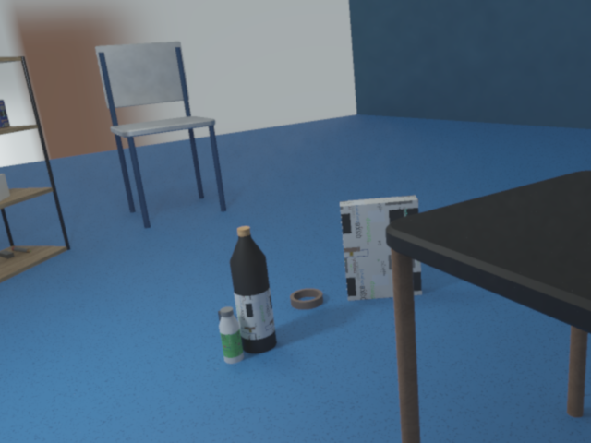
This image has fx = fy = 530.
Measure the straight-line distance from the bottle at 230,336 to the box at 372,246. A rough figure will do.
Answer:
~0.5 metres
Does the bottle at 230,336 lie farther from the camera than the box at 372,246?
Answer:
No
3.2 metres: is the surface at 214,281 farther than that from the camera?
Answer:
No
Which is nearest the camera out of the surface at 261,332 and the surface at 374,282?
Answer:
Should be the surface at 261,332.
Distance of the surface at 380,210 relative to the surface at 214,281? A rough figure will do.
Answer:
The distance is about 0.7 metres.
